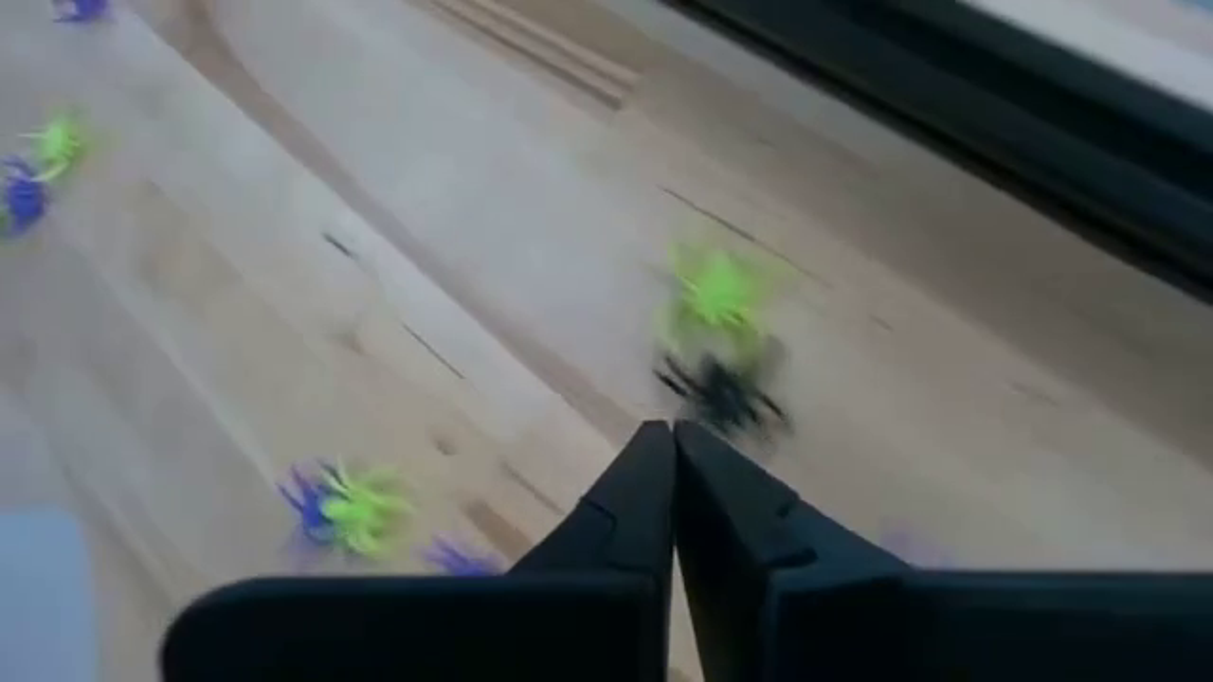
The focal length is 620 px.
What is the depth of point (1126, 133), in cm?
11.0
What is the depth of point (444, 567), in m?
0.172
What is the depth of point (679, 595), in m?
0.146
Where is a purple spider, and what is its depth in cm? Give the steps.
Location: (27, 197)
Endpoints: (26, 163), (26, 232)
Span in the image = 232 - 163 = 69 px
True span ≈ 3.0 cm
Depth = focal length * true span / span in the image = 620 * 3.0 / 69 = 27.0 cm
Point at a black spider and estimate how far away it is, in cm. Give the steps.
Location: (730, 406)
Endpoints: (663, 358), (768, 423)
Span in the image = sqrt((768 - 663)^2 + (423 - 358)^2) = 123 px
True span ≈ 2.9 cm
Depth = focal length * true span / span in the image = 620 * 2.9 / 123 = 14.6 cm
